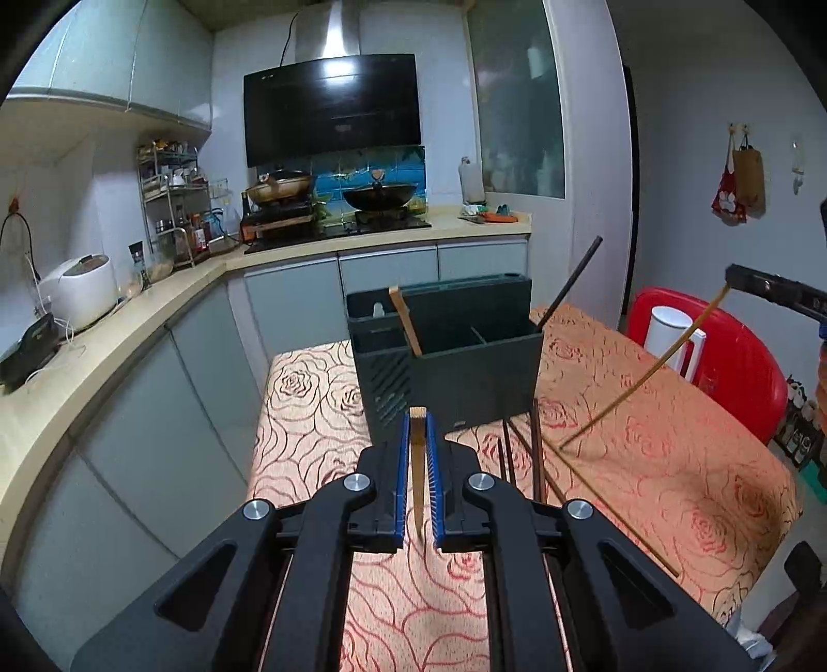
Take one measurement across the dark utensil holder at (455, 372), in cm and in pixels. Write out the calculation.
True span: about 17.1 cm
Edge pixels: (439, 281), (458, 427)
Span in pixels = sqrt((458 - 439)^2 + (427 - 281)^2) = 147 px
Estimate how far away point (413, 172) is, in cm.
150.0
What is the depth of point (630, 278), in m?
2.04
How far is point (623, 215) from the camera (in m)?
0.91
